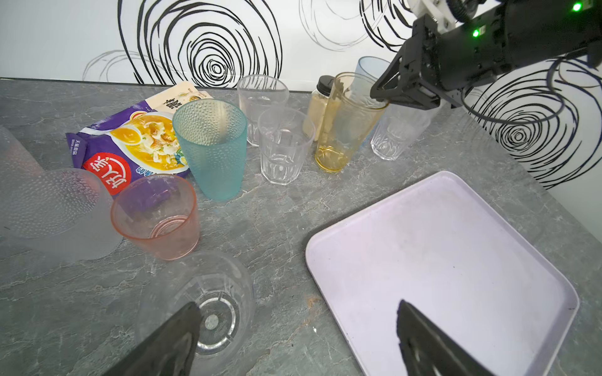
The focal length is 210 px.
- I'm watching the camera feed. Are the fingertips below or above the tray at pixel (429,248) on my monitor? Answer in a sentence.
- The fingertips appear below the tray at pixel (429,248) in the picture.
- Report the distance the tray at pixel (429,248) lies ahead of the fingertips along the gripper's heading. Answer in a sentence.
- Along the tool axis, the tray at pixel (429,248) sits beyond the tool tip by 199 millimetres.
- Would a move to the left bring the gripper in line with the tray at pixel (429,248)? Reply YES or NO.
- NO.
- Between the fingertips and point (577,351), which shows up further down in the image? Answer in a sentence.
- In the image, point (577,351) appears further down.
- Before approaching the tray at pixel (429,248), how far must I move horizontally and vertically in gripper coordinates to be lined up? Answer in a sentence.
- The alignment correction needed for the tray at pixel (429,248) in gripper coordinates is 212 millimetres to the right and 140 millimetres down.
